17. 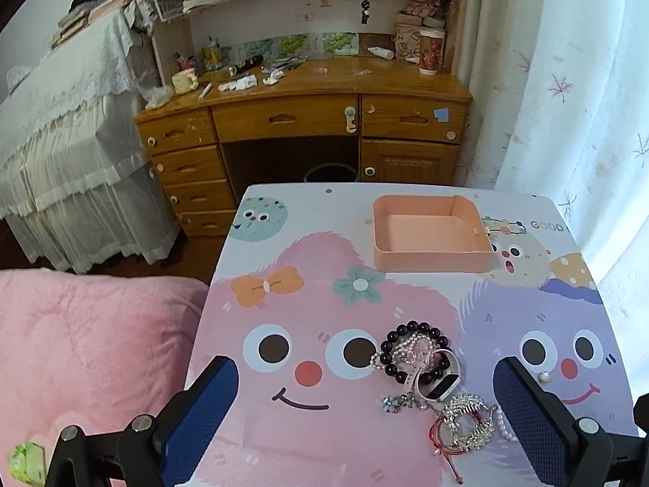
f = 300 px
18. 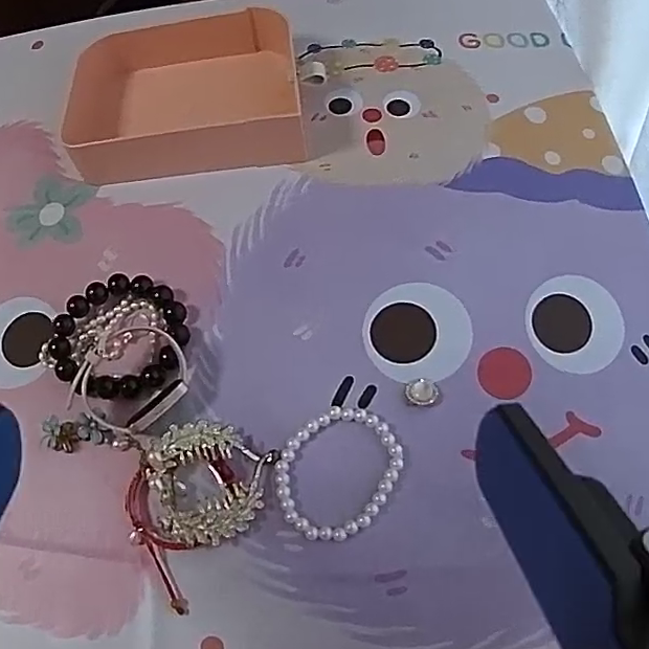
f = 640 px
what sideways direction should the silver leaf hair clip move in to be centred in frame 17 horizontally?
left
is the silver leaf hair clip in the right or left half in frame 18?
left
